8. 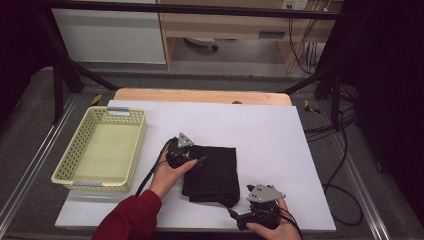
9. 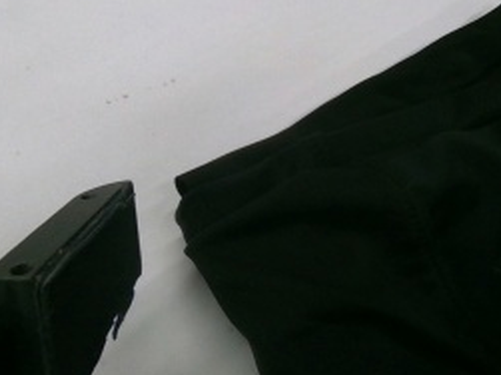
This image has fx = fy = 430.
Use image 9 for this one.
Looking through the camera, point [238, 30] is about 7 in away.
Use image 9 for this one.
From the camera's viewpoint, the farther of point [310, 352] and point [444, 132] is point [444, 132].
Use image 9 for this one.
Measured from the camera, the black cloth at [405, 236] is 4 in away.
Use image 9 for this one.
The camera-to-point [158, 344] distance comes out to 4 in.
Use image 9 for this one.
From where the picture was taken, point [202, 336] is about 5 in away.
